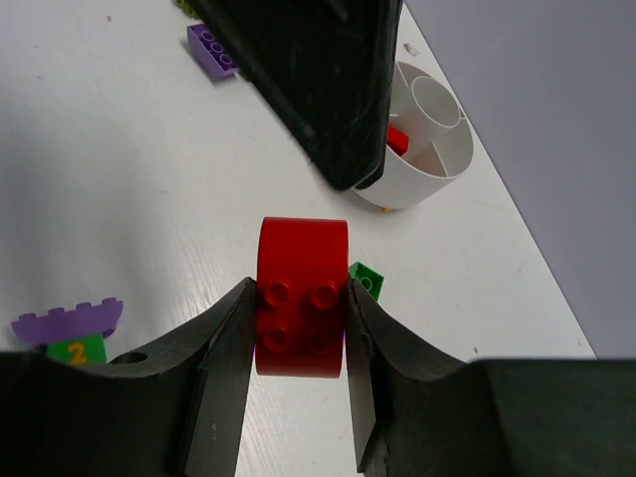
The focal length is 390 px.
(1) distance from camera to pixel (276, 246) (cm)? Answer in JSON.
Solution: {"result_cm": 13.9}
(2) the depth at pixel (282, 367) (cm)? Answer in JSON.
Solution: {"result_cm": 13.9}
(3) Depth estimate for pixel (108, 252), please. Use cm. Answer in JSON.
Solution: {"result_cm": 31.2}
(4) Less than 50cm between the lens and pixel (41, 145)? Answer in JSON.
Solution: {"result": true}
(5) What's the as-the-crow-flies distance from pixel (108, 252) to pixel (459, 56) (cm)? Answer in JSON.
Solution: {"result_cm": 58.6}
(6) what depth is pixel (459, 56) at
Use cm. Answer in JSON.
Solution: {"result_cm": 62.6}
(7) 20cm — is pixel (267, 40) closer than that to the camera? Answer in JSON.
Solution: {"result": true}
